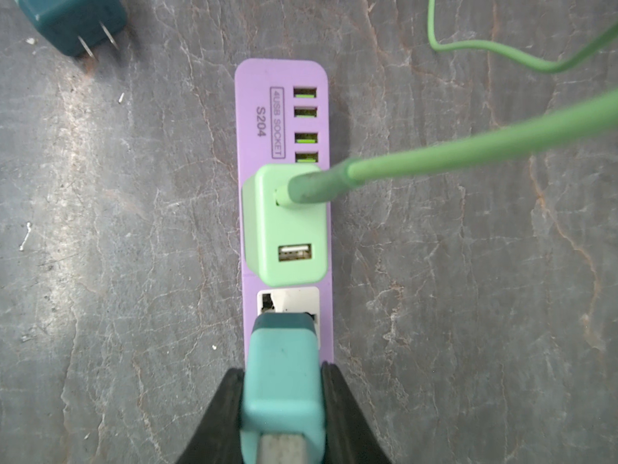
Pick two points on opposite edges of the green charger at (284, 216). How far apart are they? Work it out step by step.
Actual size: about 3.9 cm
Edges: (282, 164), (287, 285)
Apparent size = sqrt((287 - 282)^2 + (285 - 164)^2) = 121 px
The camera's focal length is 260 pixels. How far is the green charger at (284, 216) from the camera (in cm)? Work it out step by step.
Distance = focal length * actual size / apparent size = 260 * 3.9 / 121 = 8.4 cm
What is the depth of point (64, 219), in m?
0.15
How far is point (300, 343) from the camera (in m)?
0.09
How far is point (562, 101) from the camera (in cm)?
19.3
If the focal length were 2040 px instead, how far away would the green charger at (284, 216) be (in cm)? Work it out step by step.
Distance = focal length * actual size / apparent size = 2040 * 3.9 / 121 = 65.8 cm
